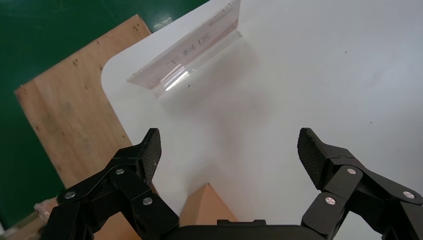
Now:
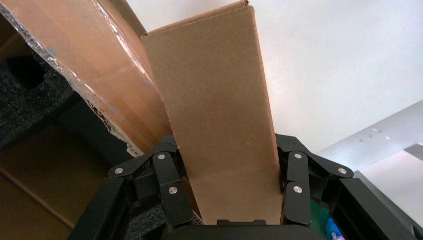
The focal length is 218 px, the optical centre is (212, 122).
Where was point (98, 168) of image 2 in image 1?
out of view
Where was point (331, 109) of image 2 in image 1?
out of view
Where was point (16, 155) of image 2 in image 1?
out of view
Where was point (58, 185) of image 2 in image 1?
out of view
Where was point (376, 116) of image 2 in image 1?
out of view
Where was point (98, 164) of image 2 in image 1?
out of view
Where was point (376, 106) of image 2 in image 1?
out of view
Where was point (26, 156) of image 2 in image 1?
out of view
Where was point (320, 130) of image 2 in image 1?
out of view
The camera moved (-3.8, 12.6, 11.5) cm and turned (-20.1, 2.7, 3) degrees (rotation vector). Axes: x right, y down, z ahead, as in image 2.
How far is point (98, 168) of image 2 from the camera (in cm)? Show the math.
In image 1: out of view, so can't triangulate
Depth ~ 43.6 cm
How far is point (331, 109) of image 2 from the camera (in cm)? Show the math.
In image 1: out of view, so can't triangulate
Depth ~ 40.3 cm
